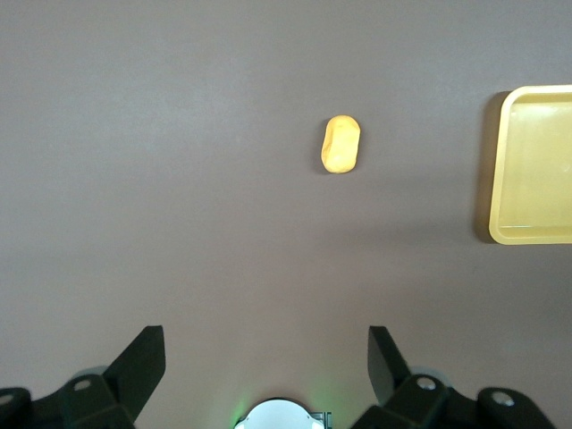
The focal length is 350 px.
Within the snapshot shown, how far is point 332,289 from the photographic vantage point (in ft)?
2.13

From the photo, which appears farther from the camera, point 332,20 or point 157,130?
point 157,130

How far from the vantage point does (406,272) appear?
637mm

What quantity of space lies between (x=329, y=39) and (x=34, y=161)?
0.56 m

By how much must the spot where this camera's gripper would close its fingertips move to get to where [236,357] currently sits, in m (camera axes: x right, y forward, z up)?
(-0.093, 0.520, -0.213)

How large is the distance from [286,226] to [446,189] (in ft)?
0.95

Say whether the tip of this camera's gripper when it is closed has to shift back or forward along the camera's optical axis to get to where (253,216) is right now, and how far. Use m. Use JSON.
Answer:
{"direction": "forward", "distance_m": 0.459}

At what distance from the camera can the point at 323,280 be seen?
64.5cm

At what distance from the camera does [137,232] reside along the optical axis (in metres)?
0.64

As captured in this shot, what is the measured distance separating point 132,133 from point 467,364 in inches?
29.91

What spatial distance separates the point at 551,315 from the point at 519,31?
505 millimetres

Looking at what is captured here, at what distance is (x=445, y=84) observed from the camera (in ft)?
1.87

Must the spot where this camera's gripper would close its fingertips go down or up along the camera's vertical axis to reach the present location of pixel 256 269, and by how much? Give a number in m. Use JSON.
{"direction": "down", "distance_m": 0.033}

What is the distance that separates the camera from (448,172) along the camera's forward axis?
598mm

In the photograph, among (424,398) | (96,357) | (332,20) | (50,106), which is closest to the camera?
(424,398)

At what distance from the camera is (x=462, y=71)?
563 millimetres

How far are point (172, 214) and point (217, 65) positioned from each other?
269 millimetres

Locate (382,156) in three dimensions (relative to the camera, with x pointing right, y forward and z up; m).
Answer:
(0.162, 0.597, 0.106)

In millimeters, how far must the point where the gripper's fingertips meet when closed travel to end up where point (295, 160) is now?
468

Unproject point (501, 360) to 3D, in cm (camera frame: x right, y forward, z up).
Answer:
(41.4, 66.6, -27.6)

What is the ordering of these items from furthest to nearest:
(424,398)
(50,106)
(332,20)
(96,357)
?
(96,357), (50,106), (332,20), (424,398)

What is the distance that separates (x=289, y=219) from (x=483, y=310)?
0.41 m

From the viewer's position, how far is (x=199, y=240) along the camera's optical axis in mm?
635

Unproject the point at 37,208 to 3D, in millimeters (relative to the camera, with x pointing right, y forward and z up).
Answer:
(-462, 632, 18)

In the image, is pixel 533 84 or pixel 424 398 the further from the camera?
pixel 533 84

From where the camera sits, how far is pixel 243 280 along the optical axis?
649mm

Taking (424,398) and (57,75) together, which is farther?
(57,75)
